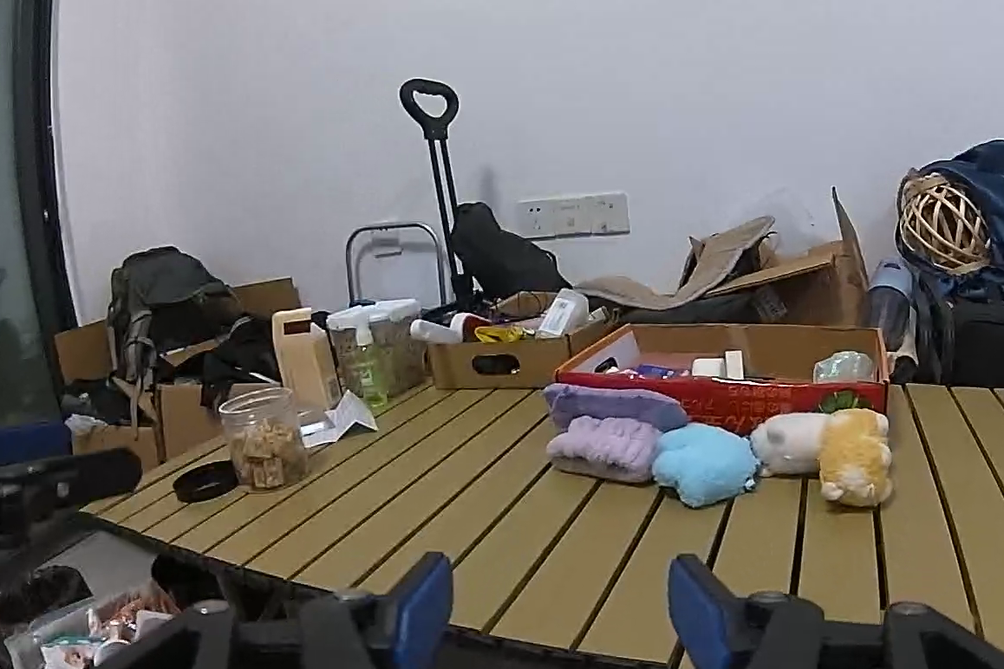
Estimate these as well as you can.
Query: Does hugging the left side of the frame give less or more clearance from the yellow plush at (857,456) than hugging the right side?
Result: More.
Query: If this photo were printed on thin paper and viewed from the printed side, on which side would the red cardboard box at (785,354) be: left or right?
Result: Right.
